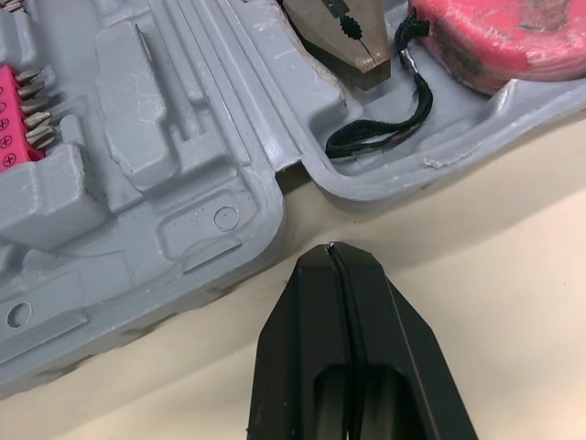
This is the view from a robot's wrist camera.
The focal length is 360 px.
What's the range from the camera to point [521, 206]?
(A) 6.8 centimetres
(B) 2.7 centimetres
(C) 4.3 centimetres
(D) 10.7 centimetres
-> D
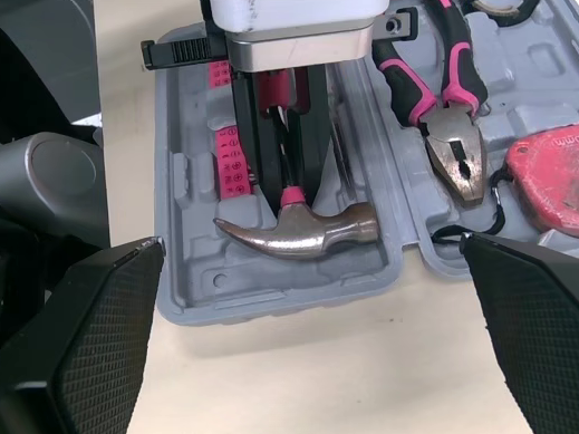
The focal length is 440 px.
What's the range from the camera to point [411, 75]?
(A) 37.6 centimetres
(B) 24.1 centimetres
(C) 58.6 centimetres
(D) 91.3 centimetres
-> B
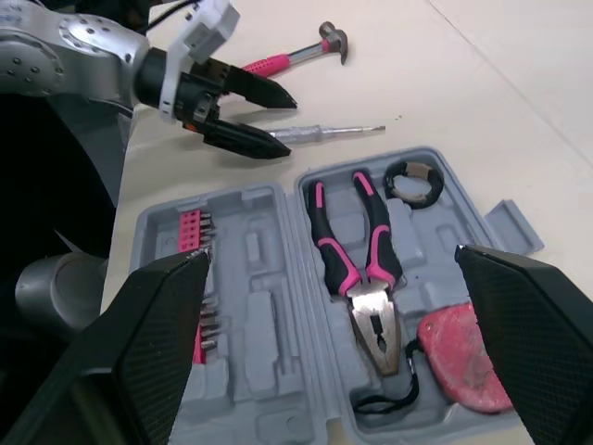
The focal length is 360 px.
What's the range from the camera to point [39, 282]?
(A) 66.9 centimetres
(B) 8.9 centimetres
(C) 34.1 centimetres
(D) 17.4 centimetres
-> C
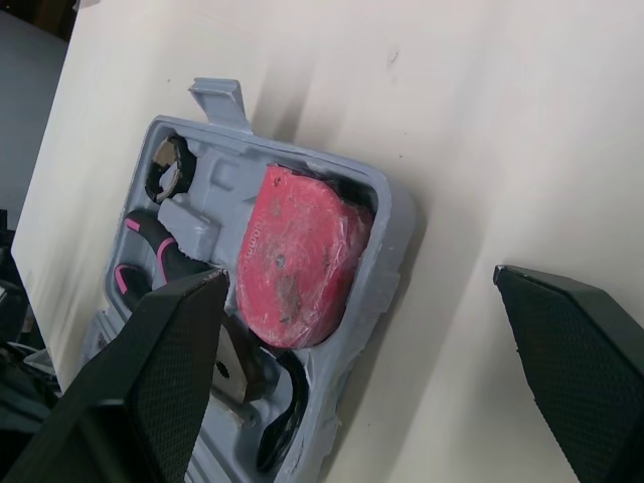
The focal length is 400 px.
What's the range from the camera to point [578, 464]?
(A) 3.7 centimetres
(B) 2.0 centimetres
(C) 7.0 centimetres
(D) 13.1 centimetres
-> C
